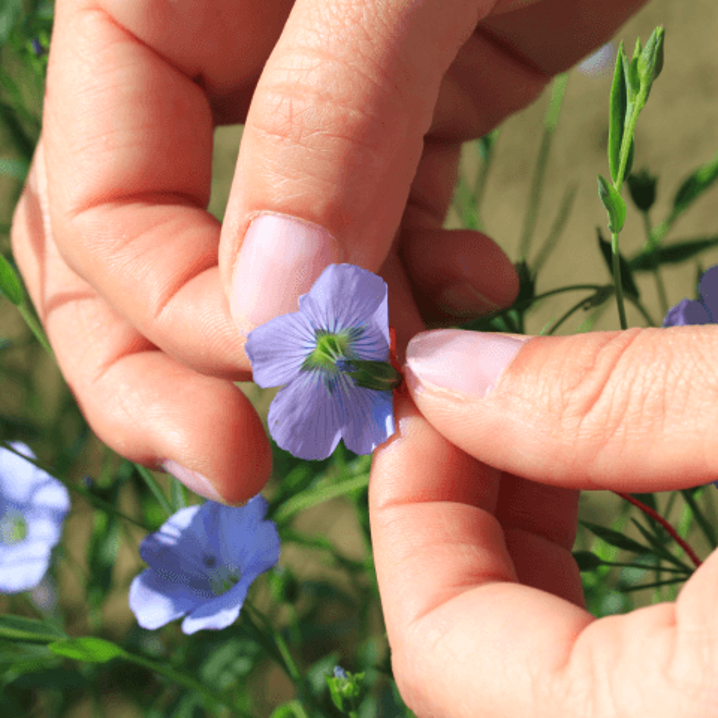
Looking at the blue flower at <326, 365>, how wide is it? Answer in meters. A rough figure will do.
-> 0.02 metres.
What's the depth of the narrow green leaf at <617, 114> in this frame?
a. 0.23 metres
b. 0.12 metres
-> b
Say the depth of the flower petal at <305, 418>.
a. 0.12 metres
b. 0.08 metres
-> a
